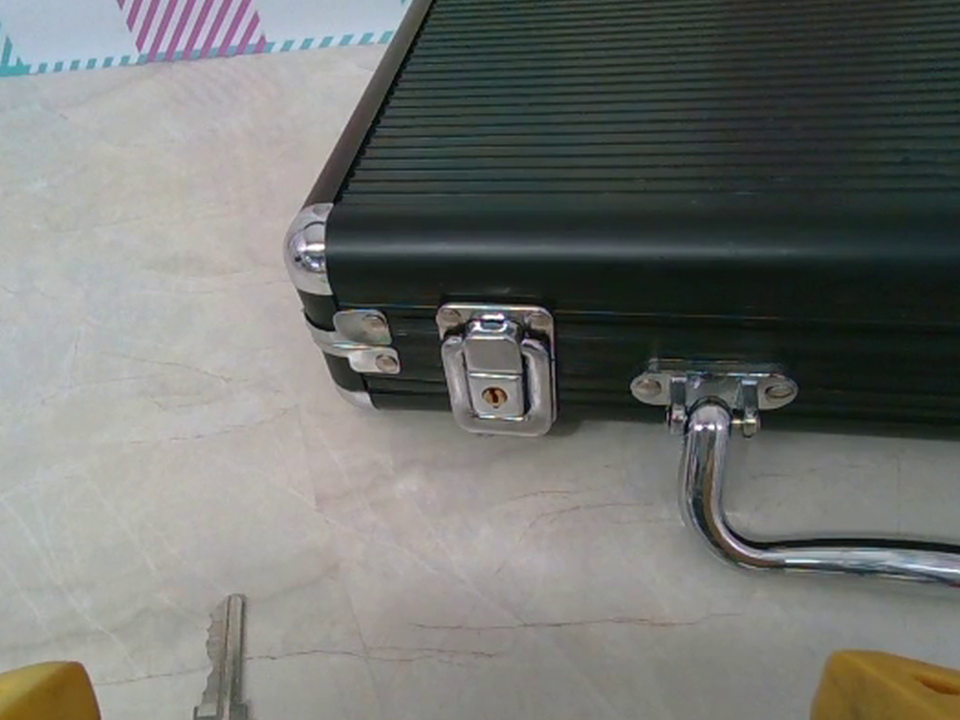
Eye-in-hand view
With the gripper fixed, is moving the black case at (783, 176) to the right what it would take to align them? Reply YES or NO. NO
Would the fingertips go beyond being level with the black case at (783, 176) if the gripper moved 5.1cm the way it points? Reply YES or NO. NO
